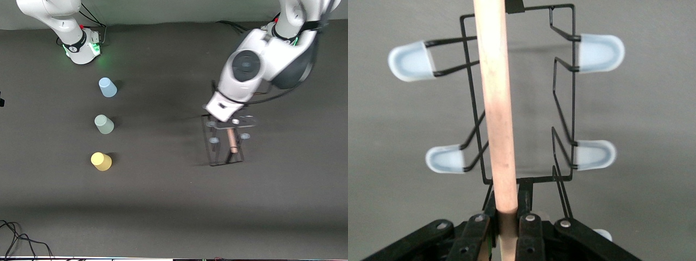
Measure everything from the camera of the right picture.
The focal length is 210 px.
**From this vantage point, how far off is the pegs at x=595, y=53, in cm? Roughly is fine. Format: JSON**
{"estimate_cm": 13}

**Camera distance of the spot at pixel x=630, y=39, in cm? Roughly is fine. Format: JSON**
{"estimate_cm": 36}

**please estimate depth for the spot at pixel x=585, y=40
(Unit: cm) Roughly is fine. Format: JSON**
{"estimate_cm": 13}

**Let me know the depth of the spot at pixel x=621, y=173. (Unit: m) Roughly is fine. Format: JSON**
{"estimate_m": 0.42}

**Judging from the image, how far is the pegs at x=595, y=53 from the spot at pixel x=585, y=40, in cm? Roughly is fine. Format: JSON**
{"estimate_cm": 1}

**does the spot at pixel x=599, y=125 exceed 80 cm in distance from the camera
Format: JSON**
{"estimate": false}

